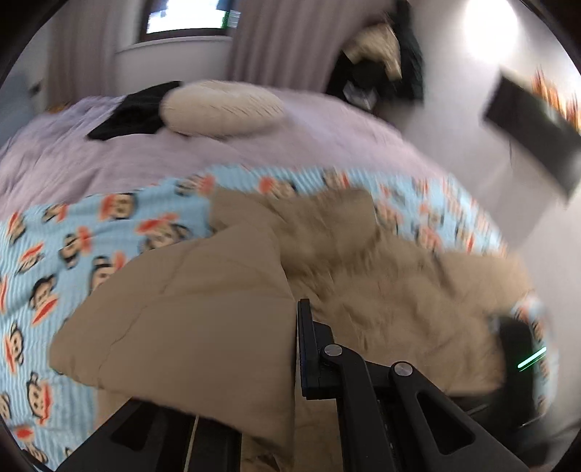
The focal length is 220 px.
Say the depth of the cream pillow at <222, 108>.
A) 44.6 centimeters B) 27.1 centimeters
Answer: A
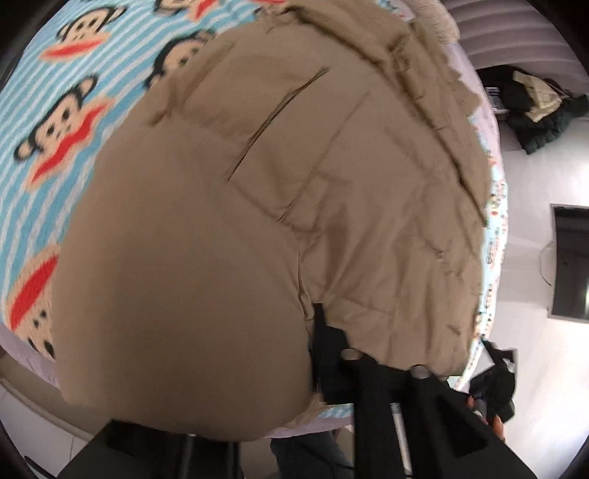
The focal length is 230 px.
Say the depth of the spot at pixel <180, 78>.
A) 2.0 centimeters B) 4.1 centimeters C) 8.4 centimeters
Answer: C
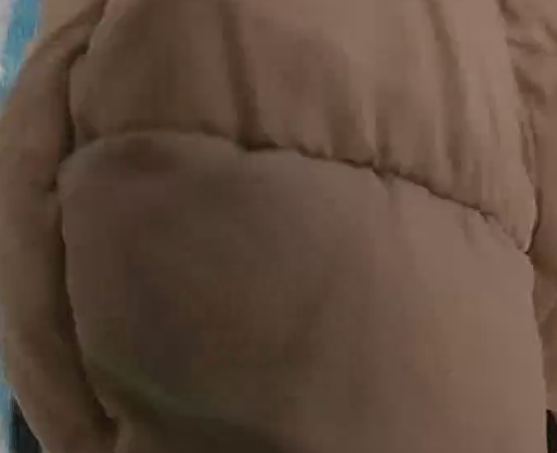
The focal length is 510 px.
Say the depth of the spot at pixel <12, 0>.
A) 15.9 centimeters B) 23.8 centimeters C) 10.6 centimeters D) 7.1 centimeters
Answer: C
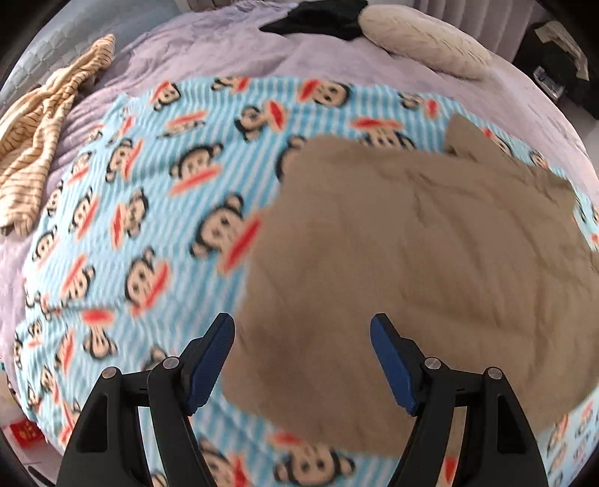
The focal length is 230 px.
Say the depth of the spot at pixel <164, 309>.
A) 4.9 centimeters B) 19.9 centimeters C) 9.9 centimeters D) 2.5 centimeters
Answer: B
